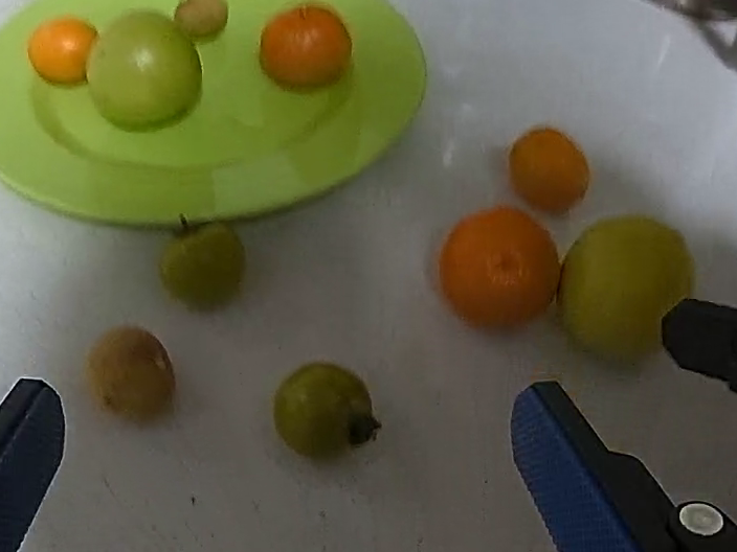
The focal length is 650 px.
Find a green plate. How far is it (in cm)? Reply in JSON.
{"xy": [43, 152], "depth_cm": 25.7}
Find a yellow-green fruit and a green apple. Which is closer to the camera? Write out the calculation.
Yellow-green fruit: pixel (623, 282), depth ≈ 18.2 cm
Green apple: pixel (142, 70), depth ≈ 25.5 cm
Compare the depths: 18.2 < 25.5
Closer: yellow-green fruit
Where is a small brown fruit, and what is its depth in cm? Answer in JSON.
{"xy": [200, 12], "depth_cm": 31.6}
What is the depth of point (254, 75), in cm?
31.0
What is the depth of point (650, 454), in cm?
18.2
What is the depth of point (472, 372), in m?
0.21
